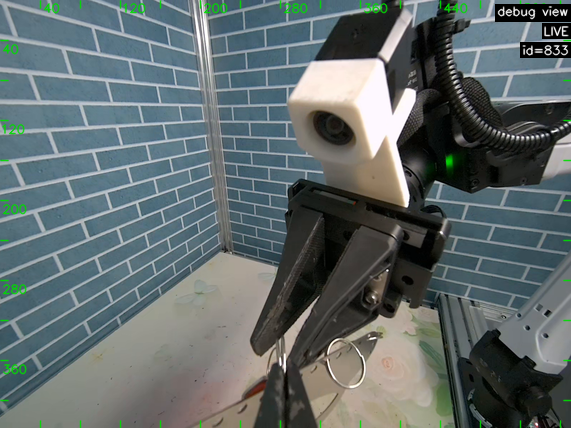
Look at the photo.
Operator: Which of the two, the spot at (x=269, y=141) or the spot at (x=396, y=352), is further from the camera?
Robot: The spot at (x=269, y=141).
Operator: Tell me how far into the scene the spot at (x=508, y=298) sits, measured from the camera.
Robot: Approximately 61.2 cm.
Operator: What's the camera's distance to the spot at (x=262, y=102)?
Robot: Approximately 72.1 cm.
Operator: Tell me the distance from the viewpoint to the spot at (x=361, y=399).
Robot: Approximately 42.0 cm.
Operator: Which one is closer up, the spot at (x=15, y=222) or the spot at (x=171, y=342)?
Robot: The spot at (x=15, y=222).
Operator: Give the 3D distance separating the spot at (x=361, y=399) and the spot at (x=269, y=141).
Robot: Approximately 64.4 cm.
